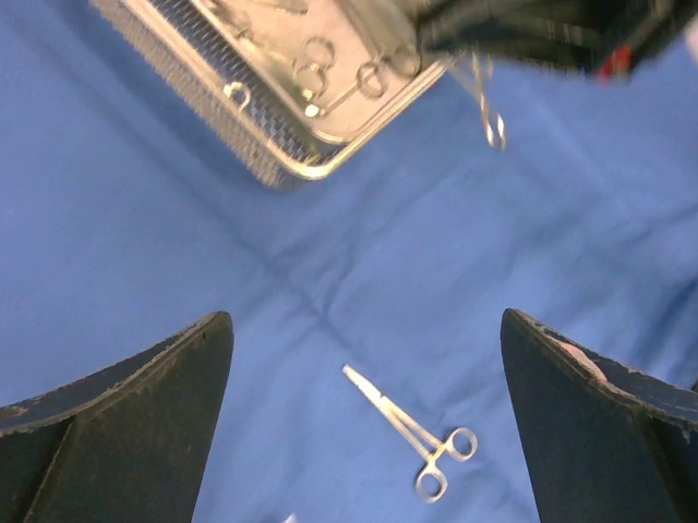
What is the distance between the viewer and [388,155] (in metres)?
0.388

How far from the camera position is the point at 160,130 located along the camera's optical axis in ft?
1.084

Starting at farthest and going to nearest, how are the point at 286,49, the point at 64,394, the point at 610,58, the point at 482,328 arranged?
1. the point at 482,328
2. the point at 286,49
3. the point at 610,58
4. the point at 64,394

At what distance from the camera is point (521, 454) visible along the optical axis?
0.384m

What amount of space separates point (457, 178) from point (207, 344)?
0.325 meters

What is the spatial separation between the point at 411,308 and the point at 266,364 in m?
0.120

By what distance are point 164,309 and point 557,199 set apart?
0.357 meters

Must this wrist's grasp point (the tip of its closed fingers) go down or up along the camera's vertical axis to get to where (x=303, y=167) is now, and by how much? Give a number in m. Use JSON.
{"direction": "up", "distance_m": 0.076}

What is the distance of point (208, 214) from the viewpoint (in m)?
0.333

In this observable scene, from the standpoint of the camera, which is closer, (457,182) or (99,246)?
(99,246)

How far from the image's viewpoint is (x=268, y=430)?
323 mm

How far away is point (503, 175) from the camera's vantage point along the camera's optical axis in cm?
42.4

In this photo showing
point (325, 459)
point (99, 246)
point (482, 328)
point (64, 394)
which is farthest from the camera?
point (482, 328)

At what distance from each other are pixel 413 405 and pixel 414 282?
0.096 meters

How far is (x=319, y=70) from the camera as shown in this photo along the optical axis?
1.210 feet

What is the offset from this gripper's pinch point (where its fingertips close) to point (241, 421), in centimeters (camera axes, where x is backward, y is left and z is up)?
(-16.9, 7.7, -8.8)

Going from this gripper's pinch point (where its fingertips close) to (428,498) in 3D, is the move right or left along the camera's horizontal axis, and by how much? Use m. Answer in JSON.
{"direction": "right", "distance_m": 0.055}

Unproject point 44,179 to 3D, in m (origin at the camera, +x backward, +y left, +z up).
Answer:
(-0.302, 0.191, 0.052)

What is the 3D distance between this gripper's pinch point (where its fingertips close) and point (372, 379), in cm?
21.6

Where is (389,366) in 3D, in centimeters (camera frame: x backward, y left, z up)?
(-35.9, -3.2, -8.0)

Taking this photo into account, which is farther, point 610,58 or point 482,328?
point 482,328

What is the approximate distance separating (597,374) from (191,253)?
0.283m

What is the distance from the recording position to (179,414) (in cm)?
10.7

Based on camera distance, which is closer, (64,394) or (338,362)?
(64,394)

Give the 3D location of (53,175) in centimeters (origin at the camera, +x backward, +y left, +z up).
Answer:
(-30.4, 18.6, 5.4)

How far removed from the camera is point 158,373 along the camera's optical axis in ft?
0.319

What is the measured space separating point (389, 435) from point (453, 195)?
203 millimetres
